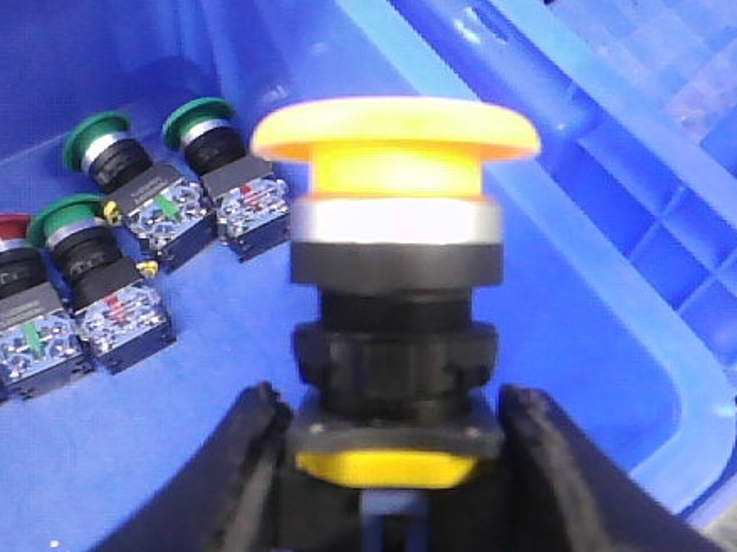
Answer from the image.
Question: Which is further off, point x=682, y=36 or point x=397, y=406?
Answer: Point x=682, y=36.

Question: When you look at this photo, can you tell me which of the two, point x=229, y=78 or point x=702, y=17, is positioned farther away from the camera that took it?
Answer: Point x=702, y=17.

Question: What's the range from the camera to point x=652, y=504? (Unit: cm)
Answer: Roughly 7.6 cm.

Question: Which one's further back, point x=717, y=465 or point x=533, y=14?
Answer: Point x=533, y=14.

